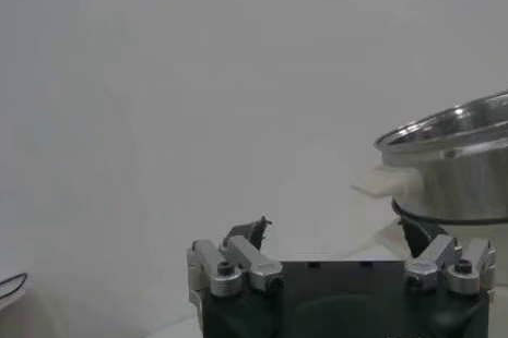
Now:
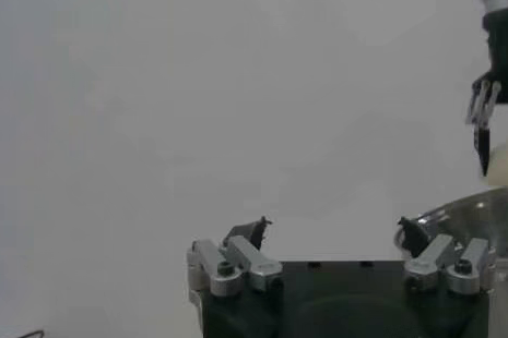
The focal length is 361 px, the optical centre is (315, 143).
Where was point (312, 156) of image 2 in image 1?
[291, 86]
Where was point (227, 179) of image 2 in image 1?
[205, 113]
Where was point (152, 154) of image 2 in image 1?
[123, 89]
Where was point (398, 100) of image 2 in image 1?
[376, 26]
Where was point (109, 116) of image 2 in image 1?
[73, 50]
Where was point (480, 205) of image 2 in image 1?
[459, 116]
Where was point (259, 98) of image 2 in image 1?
[232, 27]
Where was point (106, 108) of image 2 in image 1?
[69, 42]
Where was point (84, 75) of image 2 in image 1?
[40, 6]
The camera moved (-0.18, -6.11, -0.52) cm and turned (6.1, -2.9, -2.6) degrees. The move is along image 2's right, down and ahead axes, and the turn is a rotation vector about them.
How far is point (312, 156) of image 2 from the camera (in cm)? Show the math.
In image 1: (291, 86)
Lens distortion: small
With the camera's turn undone = (291, 86) rotated by (-6.1, 2.9, 2.6) degrees = (311, 124)
Disparity in y = 124 - 156 = -32 px
Pixels from centre = 124 - 143 = -19 px
Depth = (focal length * move down - pixels from centre * move ahead) / disparity = (361 * (-6.11) - (-19) * (-0.52)) / (-32) = (-2205.71 - 9.88) / (-32) = -2215.59 / (-32) = 69.2 cm
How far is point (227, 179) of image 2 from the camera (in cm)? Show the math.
In image 1: (205, 113)
Lens distortion: small
With the camera's turn undone = (205, 113) rotated by (-6.1, 2.9, 2.6) degrees = (226, 147)
Disparity in y = 147 - 179 = -32 px
Pixels from centre = 147 - 143 = 4 px
Depth = (focal length * move down - pixels from centre * move ahead) / disparity = (361 * (-6.11) - 4 * (-0.52)) / (-32) = (-2205.71 - (-2.08)) / (-32) = -2203.63 / (-32) = 68.9 cm
